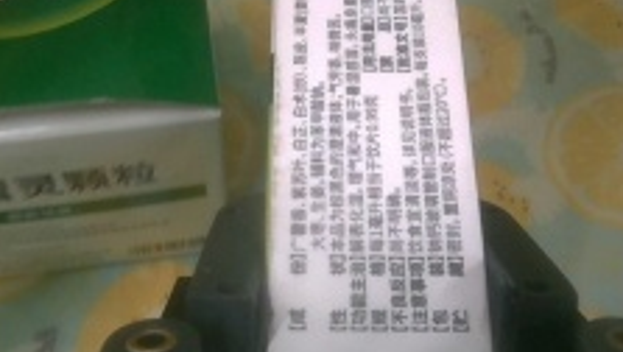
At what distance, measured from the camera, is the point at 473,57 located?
217mm

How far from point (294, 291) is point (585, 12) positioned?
0.670ft

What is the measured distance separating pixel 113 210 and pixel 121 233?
0.043 ft

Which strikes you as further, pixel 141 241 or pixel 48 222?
pixel 141 241

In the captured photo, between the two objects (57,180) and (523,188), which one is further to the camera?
(523,188)

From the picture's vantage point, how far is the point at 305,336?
7.2cm

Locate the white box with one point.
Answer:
(364, 124)

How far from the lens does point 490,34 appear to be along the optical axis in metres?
0.223

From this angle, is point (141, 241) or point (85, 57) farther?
point (141, 241)

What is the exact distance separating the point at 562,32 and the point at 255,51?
114 millimetres

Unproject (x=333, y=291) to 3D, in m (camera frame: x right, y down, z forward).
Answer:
(0.003, 0.014, 0.074)

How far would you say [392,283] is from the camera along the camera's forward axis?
0.074m

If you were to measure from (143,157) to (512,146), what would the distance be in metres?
0.129

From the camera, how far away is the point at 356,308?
0.239ft

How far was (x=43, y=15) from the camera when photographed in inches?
4.38

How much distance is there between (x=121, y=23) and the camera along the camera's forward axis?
0.372 ft

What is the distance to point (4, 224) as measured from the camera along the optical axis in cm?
13.1

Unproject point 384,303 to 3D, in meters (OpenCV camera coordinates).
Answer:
(0.009, 0.016, 0.073)
